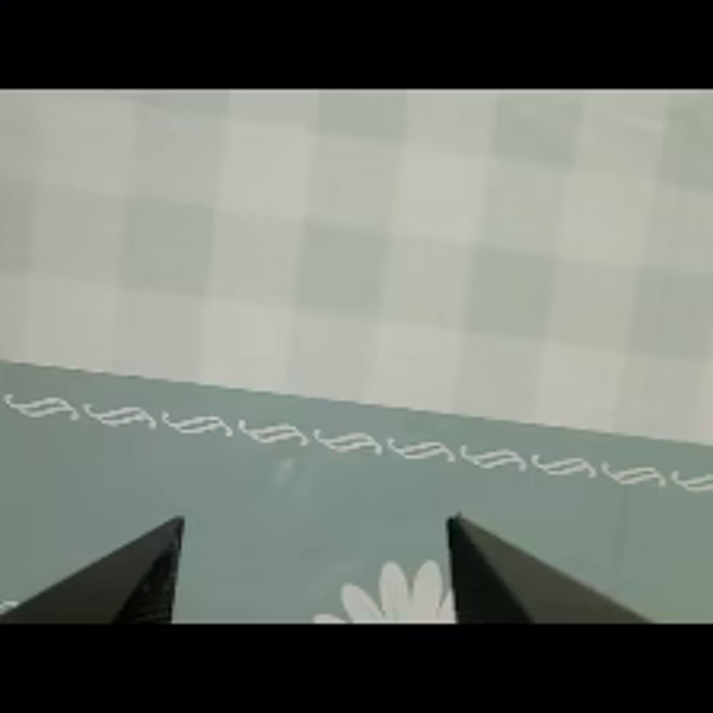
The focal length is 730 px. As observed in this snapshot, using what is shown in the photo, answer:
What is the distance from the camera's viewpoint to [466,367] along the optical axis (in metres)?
0.340

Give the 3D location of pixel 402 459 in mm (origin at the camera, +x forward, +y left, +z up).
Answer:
(343, -44, -29)

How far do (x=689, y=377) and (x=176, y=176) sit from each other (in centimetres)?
25.5

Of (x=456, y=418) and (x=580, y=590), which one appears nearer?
(x=580, y=590)

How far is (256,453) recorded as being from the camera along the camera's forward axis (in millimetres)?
338

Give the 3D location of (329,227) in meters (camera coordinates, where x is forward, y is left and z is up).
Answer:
(0.328, -0.009, 0.076)

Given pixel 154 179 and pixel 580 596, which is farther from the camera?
pixel 154 179

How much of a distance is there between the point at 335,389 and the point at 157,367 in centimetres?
8.2

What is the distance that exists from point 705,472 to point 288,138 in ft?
0.827

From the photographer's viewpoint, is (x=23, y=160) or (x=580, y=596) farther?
(x=23, y=160)

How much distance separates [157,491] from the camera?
13.26 inches

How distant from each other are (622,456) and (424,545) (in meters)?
0.104

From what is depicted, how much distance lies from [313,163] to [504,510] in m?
0.184

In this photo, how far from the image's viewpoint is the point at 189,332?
1.081 feet

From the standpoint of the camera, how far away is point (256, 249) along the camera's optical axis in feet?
1.073

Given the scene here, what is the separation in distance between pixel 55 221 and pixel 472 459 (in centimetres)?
21.8

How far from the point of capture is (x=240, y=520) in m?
0.341

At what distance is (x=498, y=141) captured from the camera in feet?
1.077

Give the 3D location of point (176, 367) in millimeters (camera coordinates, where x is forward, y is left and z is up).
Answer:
(331, 60, 14)

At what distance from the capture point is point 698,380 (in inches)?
13.69

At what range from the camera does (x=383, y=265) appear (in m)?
0.332
